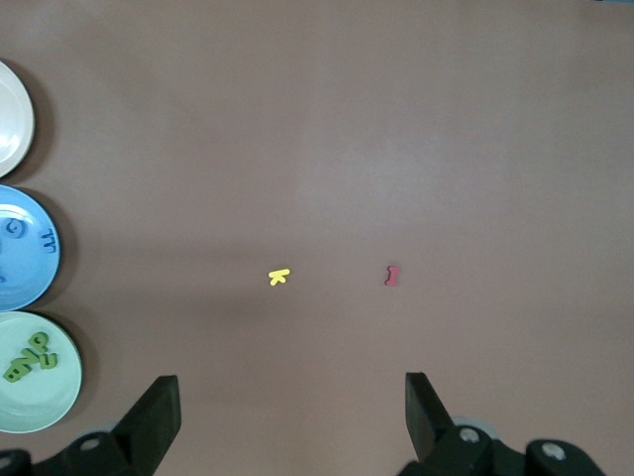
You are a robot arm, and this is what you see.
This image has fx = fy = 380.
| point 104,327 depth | 61.9 centimetres |
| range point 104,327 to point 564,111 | 81.7 centimetres |
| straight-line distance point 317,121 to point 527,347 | 50.9 centimetres |
